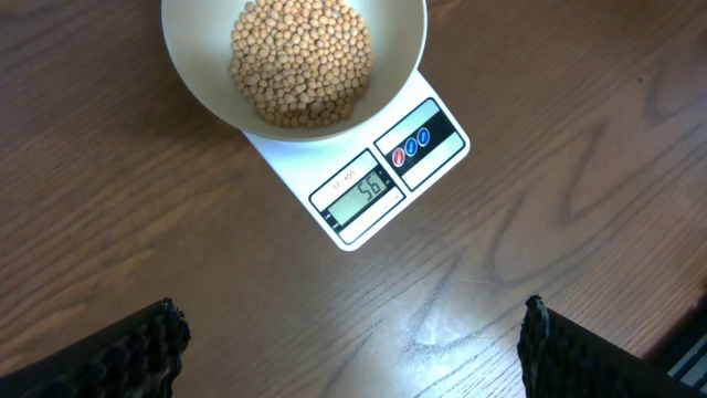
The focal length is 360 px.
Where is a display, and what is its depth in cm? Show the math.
Pixel: (369, 188)
Endpoints: (334, 217), (380, 179)
Apparent size = √((380 − 334)² + (217 − 179)²) = 60 px
True size ≈ 5.2 cm
Depth = focal length × true size ÷ apparent size = 360 × 5.2 ÷ 60 = 31.2 cm
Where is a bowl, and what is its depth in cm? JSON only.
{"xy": [197, 20], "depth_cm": 24.8}
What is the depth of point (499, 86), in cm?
34.4
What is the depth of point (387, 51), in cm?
27.7
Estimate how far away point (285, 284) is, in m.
0.316
